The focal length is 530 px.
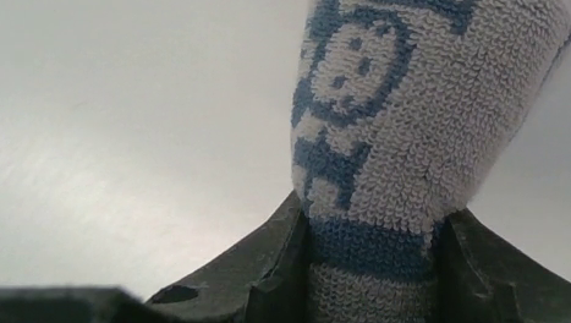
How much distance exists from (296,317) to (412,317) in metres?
0.031

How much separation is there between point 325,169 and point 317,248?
0.015m

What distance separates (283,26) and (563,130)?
0.138 meters

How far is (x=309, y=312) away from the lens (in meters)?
0.092

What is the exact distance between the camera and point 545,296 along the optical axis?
67 millimetres

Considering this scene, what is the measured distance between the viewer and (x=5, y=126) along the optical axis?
25.4 cm

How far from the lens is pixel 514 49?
91 millimetres

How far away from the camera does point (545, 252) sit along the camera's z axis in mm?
241

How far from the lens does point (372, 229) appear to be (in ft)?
0.322

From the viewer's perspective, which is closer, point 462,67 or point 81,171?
point 462,67

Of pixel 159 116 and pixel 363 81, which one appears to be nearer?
pixel 363 81

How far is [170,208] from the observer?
0.836 feet

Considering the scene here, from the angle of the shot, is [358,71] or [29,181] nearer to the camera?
[358,71]

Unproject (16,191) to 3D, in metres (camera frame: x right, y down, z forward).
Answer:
(-0.118, 0.013, 0.260)

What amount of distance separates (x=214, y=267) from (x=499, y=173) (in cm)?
18.4

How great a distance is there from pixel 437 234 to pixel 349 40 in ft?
0.137

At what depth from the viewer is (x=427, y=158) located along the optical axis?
0.096 meters

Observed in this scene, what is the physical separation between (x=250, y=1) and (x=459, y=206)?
0.525 feet

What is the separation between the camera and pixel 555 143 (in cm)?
23.1

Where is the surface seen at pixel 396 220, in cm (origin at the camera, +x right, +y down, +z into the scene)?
(2.1, 1.1, 9.8)

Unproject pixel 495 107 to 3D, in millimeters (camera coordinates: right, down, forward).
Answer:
(40, -10, 95)
